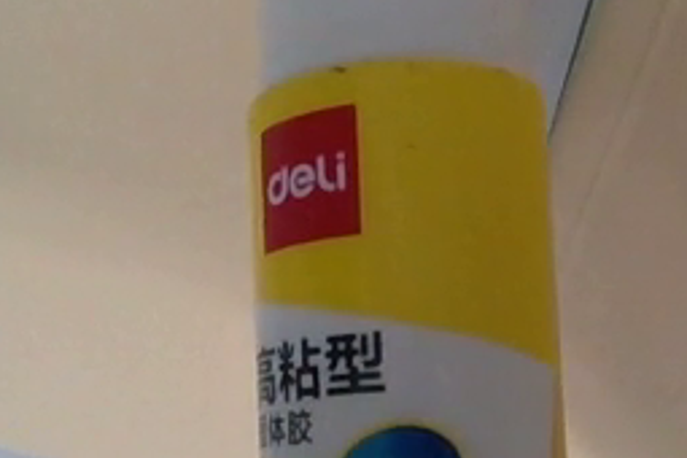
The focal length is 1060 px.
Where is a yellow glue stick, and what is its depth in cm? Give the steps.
Pixel: (410, 416)
Edges: (261, 396), (557, 384)
Size in pixels = sqrt((557 - 261)^2 + (396 - 384)^2) = 296 px
Real size: about 2.2 cm
Distance = focal length * real size / size in pixels = 1060 * 2.2 / 296 = 7.9 cm
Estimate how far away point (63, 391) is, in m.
0.162
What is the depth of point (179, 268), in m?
0.138
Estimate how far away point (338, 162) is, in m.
0.076
